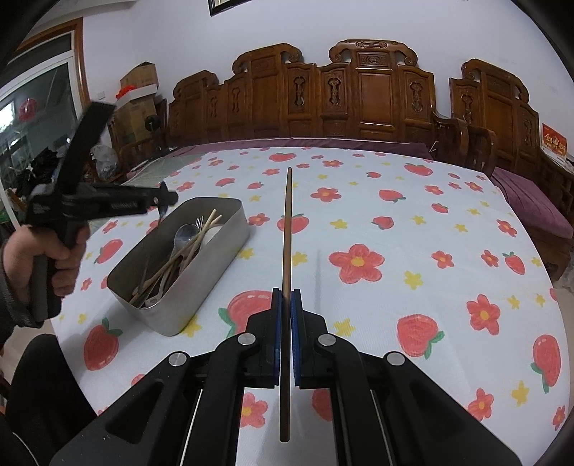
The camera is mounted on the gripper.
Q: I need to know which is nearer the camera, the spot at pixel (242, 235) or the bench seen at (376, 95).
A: spot at pixel (242, 235)
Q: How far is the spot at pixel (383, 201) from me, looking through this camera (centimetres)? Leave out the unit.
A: 36.7
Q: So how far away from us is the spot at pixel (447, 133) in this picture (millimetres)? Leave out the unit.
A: 630
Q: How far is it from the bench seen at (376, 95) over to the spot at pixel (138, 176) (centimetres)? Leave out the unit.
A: 129.3
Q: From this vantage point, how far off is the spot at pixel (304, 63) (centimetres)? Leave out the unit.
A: 103.3
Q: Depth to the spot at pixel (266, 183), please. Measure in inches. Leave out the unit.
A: 18.9
